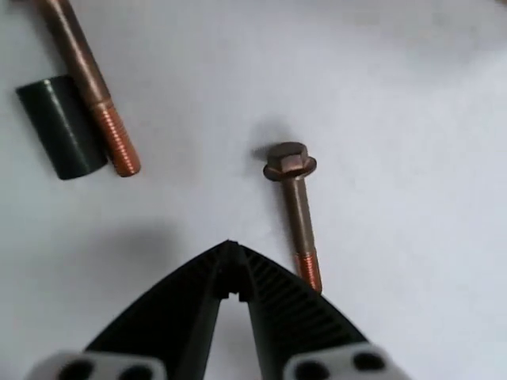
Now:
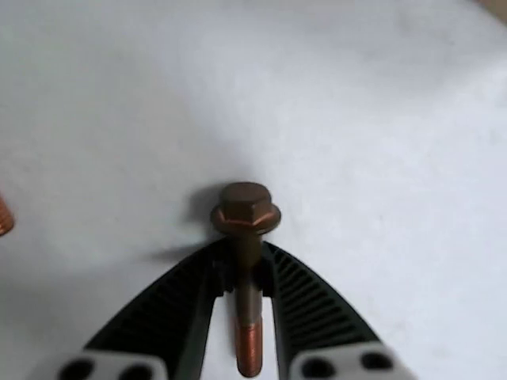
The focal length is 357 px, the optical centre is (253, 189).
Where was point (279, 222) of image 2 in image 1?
[314, 168]
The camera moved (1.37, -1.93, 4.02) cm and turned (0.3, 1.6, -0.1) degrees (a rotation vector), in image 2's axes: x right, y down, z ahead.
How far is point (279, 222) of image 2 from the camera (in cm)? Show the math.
In image 1: (314, 168)
Lens distortion: small
With the camera's turn undone = (314, 168) rotated by (-0.3, -1.6, 0.1) degrees = (304, 170)
Shift in y = 170 - 222 = -52 px
Pixels from centre = 170 - 189 = -19 px
Depth = (focal length * move down - pixels from centre * move ahead) / shift = (357 * (-1.93) - (-19) * 4.02) / (-52) = (-689.01 - (-76.38)) / (-52) = -612.63 / (-52) = 11.8 cm
